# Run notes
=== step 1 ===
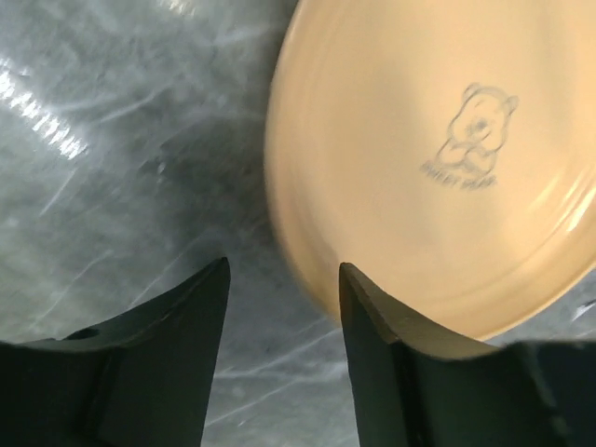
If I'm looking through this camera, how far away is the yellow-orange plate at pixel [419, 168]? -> It's about 160 mm away.
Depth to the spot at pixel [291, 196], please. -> Depth: 142 mm.
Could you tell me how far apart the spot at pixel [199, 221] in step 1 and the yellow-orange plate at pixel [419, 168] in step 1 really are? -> approx 97 mm
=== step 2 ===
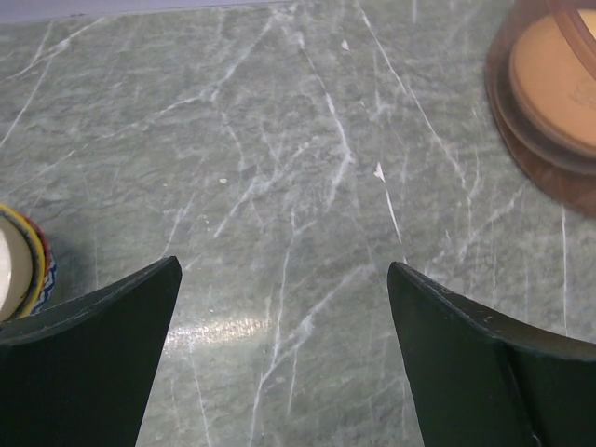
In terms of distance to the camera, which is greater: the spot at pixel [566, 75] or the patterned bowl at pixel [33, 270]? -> That would be the spot at pixel [566, 75].
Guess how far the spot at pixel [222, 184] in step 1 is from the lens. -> It's about 140 mm away.
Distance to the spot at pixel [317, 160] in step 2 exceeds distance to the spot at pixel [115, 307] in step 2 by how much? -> 322 mm farther.
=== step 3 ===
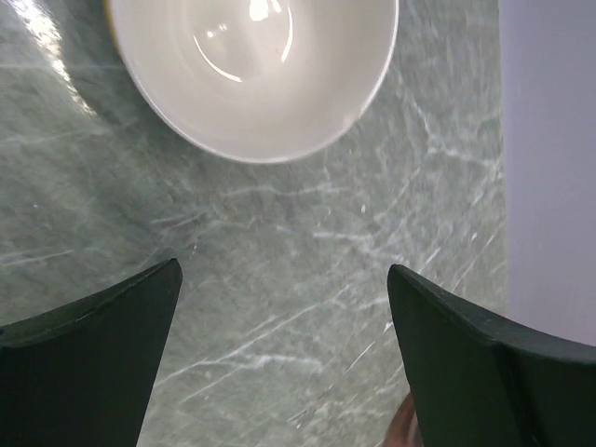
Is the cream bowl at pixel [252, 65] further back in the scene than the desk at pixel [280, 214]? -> no
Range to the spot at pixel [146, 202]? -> 246 mm, roughly.
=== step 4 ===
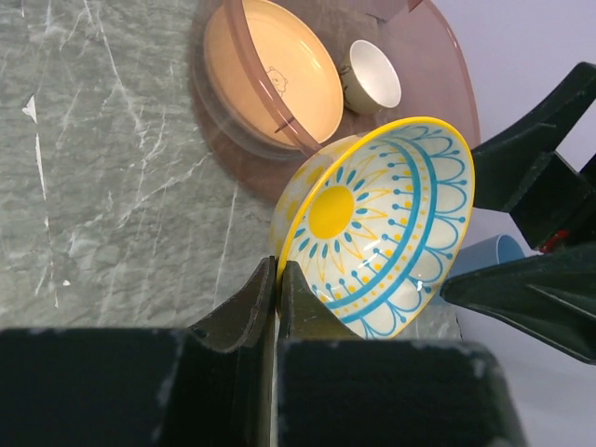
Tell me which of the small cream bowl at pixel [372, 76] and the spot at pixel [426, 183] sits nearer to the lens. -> The nearer one is the spot at pixel [426, 183].
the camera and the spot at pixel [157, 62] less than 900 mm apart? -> yes
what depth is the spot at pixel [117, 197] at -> 356 mm, roughly.
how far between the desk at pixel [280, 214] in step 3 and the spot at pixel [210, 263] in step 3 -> The distance is about 72 mm.
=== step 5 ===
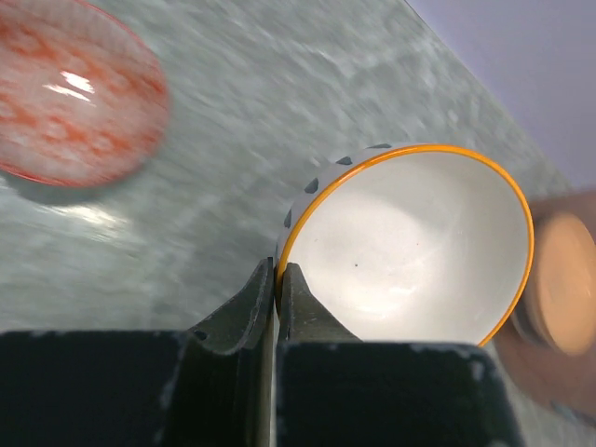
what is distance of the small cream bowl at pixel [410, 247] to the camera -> The depth is 189 mm.
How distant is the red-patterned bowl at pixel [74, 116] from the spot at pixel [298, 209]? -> Around 215 mm, point to point.
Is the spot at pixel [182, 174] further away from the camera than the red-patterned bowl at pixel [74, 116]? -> yes
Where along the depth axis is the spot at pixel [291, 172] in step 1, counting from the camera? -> The spot at pixel [291, 172] in step 1 sits about 139 mm away.
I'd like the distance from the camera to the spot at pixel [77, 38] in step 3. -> It's roughly 199 mm from the lens.
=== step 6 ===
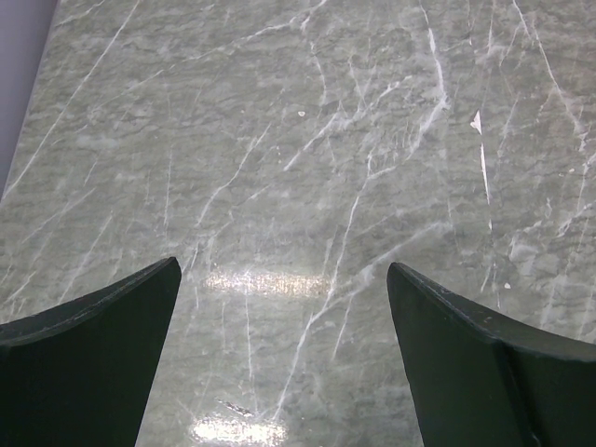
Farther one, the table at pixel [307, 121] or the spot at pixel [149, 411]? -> Looks like the table at pixel [307, 121].
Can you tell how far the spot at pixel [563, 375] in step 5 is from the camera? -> 508 mm from the camera.
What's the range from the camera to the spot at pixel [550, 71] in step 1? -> The camera is 159 mm from the spot at pixel [550, 71] in step 1.
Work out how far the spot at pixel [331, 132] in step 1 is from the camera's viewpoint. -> Somewhere near 140 mm.
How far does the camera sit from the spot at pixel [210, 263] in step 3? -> Roughly 288 mm.
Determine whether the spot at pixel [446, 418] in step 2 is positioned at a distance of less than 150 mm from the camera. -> yes
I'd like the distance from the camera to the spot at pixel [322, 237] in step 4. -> About 205 mm from the camera.
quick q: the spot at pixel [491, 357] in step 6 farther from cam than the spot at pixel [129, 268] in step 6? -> no
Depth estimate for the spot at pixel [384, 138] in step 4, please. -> Somewhere near 165 mm.
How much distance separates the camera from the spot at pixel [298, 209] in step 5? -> It's 135 mm away.
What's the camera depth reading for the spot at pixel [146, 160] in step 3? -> 238 mm, roughly.
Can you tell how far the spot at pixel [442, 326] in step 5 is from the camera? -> That's 179 mm.
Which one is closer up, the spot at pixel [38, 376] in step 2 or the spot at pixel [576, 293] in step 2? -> The spot at pixel [38, 376] in step 2 is closer.
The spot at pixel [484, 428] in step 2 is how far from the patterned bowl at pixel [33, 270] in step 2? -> About 331 mm, straight-line.
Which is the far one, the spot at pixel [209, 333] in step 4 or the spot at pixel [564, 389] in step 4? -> It's the spot at pixel [564, 389] in step 4.
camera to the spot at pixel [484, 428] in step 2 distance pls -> Roughly 76 mm from the viewpoint.
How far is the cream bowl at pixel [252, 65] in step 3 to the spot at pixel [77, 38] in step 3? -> It comes to 99 mm.
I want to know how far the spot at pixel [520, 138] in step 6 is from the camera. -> Depth: 353 mm.
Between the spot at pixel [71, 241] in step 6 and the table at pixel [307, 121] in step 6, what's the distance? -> Estimated: 274 mm.
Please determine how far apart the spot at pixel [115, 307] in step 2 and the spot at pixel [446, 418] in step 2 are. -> Around 92 mm.
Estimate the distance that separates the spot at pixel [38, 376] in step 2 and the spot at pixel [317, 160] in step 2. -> Straight line: 373 mm.
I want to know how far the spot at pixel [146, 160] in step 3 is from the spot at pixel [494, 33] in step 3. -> Around 426 mm.
